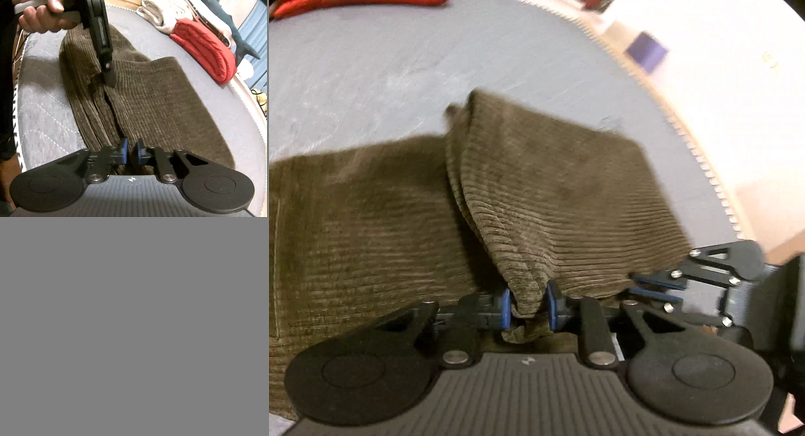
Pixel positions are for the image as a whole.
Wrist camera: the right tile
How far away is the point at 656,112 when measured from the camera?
2.504 ft

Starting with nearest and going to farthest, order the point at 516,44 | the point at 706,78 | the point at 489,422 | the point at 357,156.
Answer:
the point at 489,422 < the point at 357,156 < the point at 516,44 < the point at 706,78

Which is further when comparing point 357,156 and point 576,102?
point 576,102

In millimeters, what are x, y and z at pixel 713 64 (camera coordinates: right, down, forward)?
(983, -844, 833)

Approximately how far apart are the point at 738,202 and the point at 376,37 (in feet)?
5.011

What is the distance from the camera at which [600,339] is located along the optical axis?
0.223 ft

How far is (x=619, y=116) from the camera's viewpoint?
552 millimetres

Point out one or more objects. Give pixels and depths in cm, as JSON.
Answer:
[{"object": "grey-blue quilted mattress", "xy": [369, 67], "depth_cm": 27.1}]

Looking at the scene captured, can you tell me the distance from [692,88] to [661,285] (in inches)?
53.85

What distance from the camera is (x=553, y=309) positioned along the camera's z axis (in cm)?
10.5

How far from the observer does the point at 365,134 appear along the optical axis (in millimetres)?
225

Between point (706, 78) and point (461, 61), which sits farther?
point (706, 78)

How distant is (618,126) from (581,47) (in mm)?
515

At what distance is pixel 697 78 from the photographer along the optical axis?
94.5cm

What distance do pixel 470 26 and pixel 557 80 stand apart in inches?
11.50

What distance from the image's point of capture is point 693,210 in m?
0.509

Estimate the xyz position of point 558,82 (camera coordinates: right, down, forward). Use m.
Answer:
(0.065, -0.313, 0.492)

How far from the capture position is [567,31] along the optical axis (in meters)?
0.842
